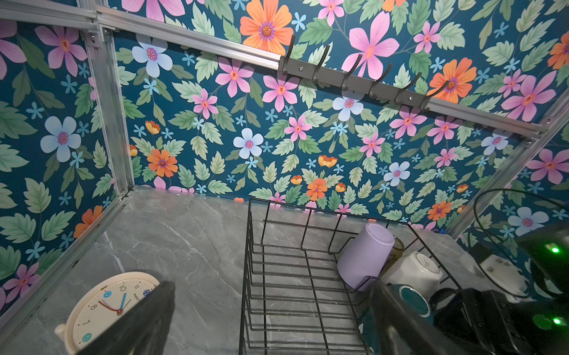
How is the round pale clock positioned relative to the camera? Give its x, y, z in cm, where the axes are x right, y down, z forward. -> [-26.5, 18.4, 33.0]
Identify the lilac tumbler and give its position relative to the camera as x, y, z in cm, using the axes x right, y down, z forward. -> [19.0, 16.1, 42.1]
